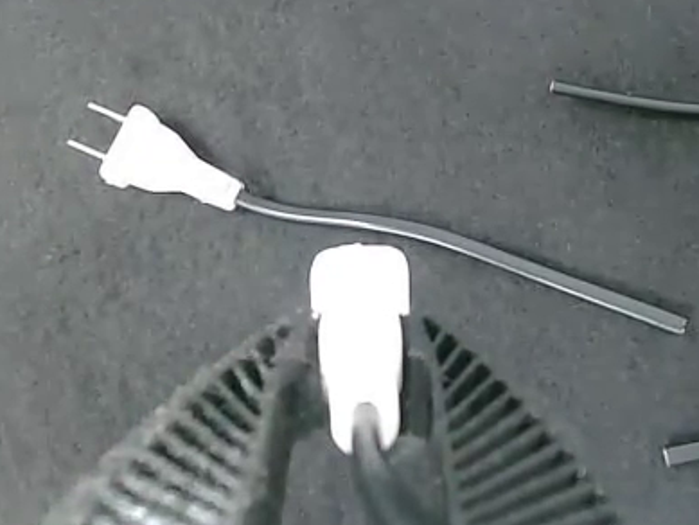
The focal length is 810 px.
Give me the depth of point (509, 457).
Estimated at 3.8 in.
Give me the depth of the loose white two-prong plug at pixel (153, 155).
Estimated at 9.7 in.
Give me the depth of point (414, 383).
Estimated at 4.8 in.
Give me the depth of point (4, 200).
Estimated at 10.5 in.
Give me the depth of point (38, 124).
Estimated at 10.4 in.
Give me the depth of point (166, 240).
Estimated at 9.8 in.
